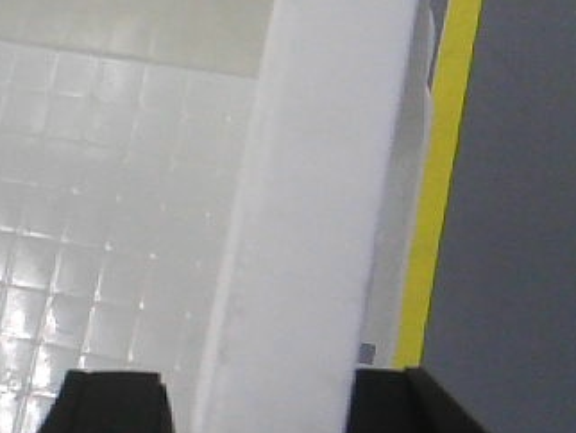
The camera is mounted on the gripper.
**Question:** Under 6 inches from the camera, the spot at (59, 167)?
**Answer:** no

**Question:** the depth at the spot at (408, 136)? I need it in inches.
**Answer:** 8.0 inches

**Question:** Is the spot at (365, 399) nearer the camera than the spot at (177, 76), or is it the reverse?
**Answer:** the spot at (365, 399)

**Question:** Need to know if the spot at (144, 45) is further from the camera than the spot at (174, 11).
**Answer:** yes

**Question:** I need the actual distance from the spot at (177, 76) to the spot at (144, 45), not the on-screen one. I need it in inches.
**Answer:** 0.9 inches

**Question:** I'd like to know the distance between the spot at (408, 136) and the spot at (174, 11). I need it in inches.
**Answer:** 3.6 inches

